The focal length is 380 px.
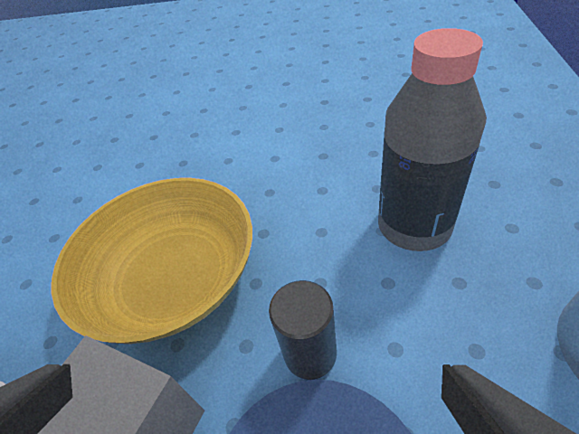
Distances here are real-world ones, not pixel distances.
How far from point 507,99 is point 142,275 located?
0.35m

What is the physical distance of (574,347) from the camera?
190 mm

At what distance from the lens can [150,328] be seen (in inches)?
9.05

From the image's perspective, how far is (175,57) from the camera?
0.51m

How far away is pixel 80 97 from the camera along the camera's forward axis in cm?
46.5

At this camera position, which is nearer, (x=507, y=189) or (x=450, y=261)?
(x=450, y=261)

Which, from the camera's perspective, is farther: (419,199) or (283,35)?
(283,35)

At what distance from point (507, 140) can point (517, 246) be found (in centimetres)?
11.3

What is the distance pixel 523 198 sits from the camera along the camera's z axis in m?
0.27

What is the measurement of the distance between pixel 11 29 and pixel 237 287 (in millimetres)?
722

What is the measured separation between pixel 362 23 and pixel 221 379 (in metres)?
0.47

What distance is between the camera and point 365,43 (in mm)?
465

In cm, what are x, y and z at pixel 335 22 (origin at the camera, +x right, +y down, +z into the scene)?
(6.2, -26.6, 51.9)

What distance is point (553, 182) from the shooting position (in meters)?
0.28

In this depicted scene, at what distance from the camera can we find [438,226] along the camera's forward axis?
0.24m

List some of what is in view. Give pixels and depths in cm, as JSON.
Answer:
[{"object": "bottle", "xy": [431, 141], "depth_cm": 19.0}, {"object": "cylinder", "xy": [305, 328], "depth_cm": 17.1}, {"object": "bowl", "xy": [152, 261], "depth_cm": 27.3}, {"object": "block", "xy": [121, 397], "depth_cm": 16.3}]

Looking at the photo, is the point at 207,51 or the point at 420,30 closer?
the point at 420,30

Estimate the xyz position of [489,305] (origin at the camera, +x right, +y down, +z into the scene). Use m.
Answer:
(0.118, 0.052, 0.224)
